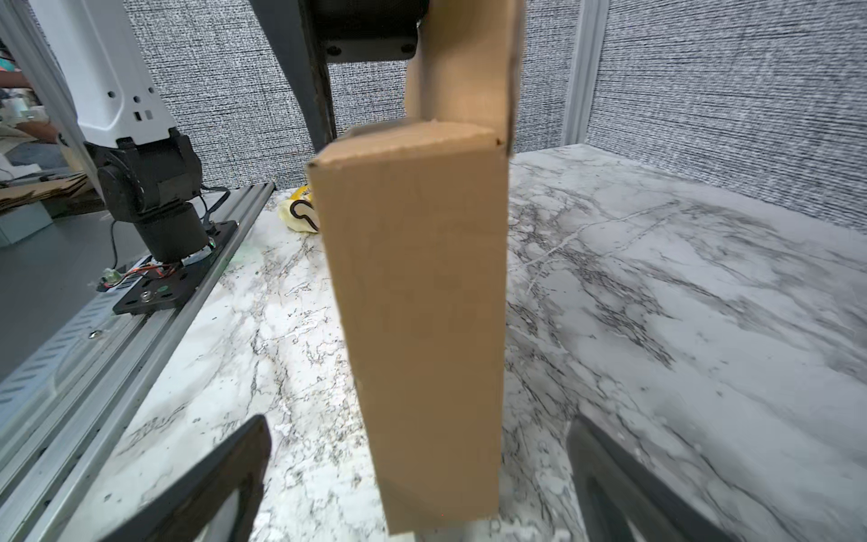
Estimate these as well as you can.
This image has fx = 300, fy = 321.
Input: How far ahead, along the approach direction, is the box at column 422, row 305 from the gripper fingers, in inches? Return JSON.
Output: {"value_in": 0.4}
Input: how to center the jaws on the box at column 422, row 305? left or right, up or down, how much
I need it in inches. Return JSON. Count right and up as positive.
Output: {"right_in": 0.1, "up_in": 1.4}
